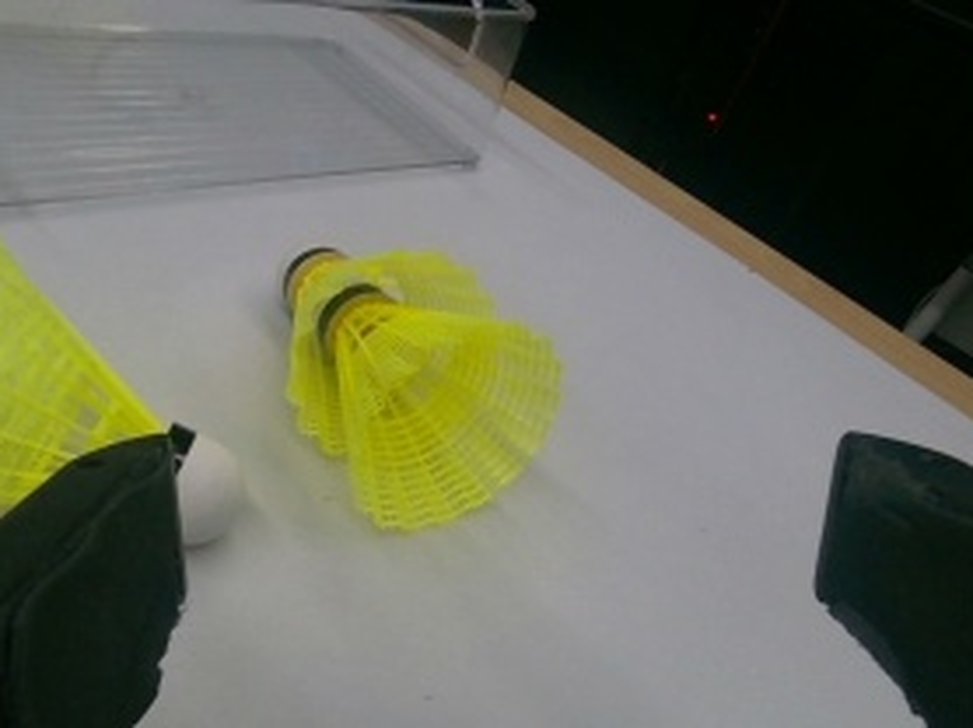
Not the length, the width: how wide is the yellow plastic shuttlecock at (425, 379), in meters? 0.08 meters
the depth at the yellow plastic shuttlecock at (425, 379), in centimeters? 23 centimeters
